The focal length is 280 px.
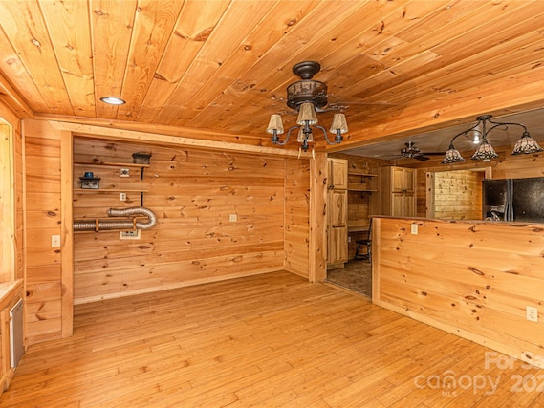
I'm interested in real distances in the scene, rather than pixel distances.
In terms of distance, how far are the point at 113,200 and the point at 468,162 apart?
244 inches

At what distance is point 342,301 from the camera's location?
12.7 ft

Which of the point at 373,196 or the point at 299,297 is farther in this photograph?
the point at 373,196

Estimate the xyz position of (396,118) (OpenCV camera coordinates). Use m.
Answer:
(1.34, -0.93, 2.98)

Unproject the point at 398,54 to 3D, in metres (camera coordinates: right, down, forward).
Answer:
(0.77, -0.91, 1.70)

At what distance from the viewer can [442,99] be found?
8.21 ft

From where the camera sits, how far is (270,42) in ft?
5.11

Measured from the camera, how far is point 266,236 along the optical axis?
5327 mm

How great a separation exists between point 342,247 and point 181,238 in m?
3.08

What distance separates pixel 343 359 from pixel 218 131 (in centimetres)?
300

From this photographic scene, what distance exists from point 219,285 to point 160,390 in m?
2.50

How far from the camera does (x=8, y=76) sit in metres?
2.02

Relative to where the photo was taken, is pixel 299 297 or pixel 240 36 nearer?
pixel 240 36

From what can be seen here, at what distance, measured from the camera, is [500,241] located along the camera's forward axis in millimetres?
2609

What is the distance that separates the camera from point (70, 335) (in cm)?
296

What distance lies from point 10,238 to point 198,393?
212 centimetres

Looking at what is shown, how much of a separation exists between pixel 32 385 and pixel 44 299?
3.13 feet

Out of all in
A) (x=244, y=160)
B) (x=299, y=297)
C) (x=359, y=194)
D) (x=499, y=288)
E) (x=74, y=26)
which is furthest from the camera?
(x=359, y=194)

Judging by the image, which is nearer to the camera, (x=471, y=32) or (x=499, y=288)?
(x=471, y=32)

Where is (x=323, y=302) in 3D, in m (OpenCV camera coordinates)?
(0.71, 1.35, 3.83)

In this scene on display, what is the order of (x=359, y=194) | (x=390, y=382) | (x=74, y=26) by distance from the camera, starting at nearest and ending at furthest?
1. (x=74, y=26)
2. (x=390, y=382)
3. (x=359, y=194)

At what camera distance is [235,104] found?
8.67 ft

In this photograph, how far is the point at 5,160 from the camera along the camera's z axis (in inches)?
97.8
